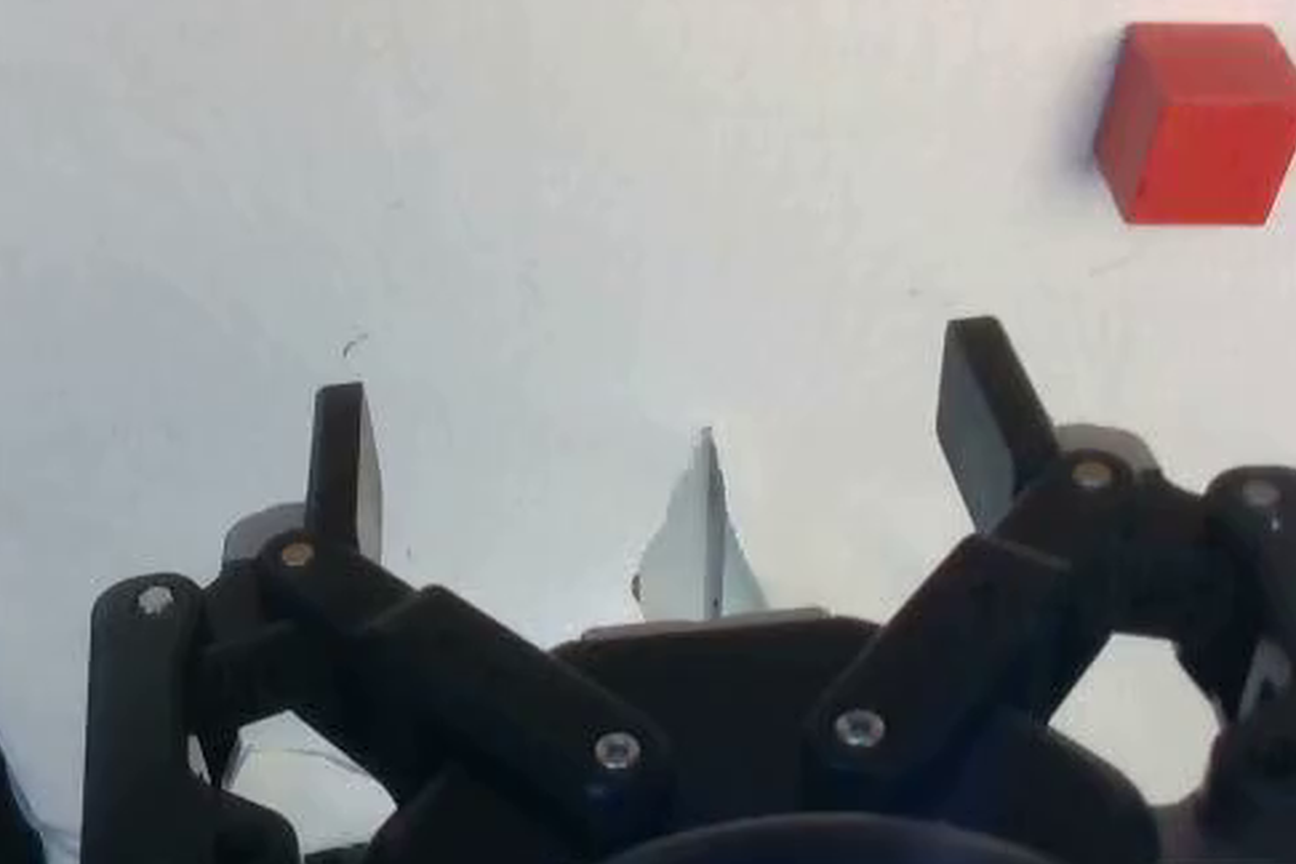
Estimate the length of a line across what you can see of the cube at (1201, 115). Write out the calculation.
Physical size ≈ 6.6 cm
Edges: (1201, 25), (1201, 222)
Size in the image = 222 - 25 = 197 px
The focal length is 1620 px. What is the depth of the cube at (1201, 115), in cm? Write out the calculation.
Depth = focal length * physical size / size in the image = 1620 * 6.6 / 197 = 54.3 cm
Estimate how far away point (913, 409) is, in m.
0.686
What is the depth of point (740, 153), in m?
0.596
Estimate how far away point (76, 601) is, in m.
0.790
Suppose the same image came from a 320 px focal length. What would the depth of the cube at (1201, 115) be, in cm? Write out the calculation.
Depth = focal length * physical size / size in the image = 320 * 6.6 / 197 = 10.7 cm
